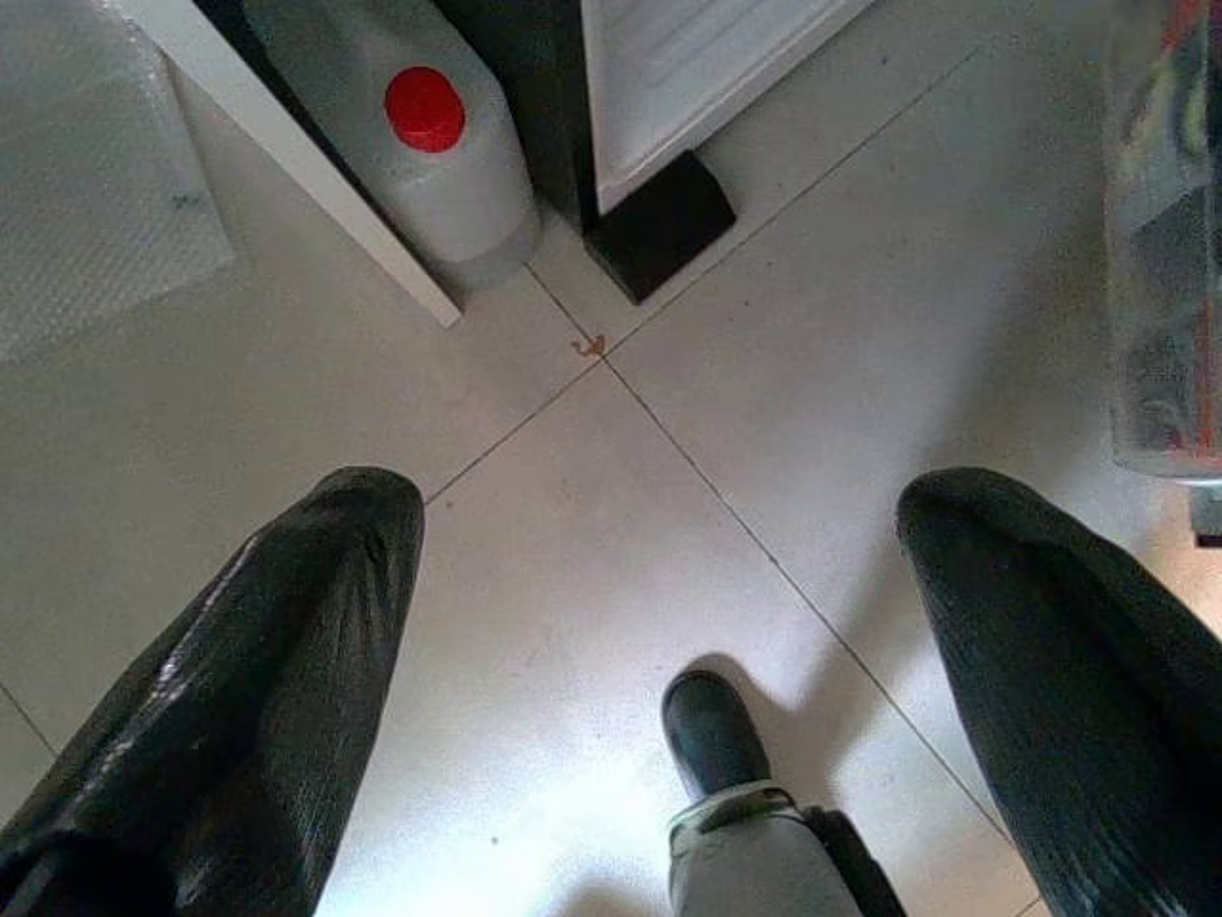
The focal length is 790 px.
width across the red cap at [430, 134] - 4.3 cm
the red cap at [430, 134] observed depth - 44.9 cm
